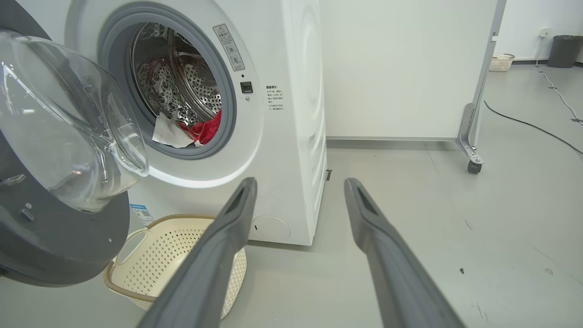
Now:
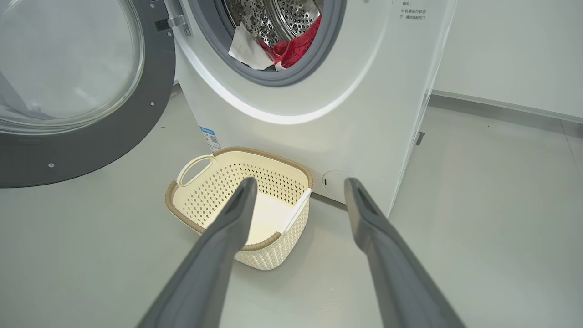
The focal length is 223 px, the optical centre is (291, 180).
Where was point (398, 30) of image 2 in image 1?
[272, 115]
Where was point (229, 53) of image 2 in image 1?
[153, 138]
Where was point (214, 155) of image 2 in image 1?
[148, 227]
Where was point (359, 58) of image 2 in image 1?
[253, 134]
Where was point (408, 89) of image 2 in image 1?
[291, 149]
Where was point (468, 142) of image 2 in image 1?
[364, 171]
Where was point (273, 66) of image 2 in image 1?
[193, 144]
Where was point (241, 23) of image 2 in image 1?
[161, 112]
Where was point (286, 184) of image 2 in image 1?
hidden
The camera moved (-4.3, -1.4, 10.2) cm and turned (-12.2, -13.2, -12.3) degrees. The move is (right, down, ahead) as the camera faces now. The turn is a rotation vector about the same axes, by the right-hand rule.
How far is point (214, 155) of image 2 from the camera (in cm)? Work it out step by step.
Same point in image 1: (148, 227)
Lens distortion: small
Without the rotation = (148, 227) rotated by (12.2, 13.2, 12.3) degrees = (212, 154)
Disparity in x = 212 − 214 = -2 px, too small to triangulate
Depth ≈ 54.1 cm
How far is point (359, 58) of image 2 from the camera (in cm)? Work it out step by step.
Same point in image 1: (253, 134)
Lens distortion: small
Without the rotation = (253, 134) rotated by (12.2, 13.2, 12.3) degrees = (320, 80)
Disparity in x = 320 − 359 = -39 px
Pixels from centre = 320 − 291 = 29 px
Depth = (focal length × move right − pixels from centre × move ahead) ÷ disparity = (223 × (-4.3) − 29 × 10.2) ÷ (-39) = (-958.9 − 295.8) ÷ (-39) = -1254.7 ÷ (-39) = 32.2 cm
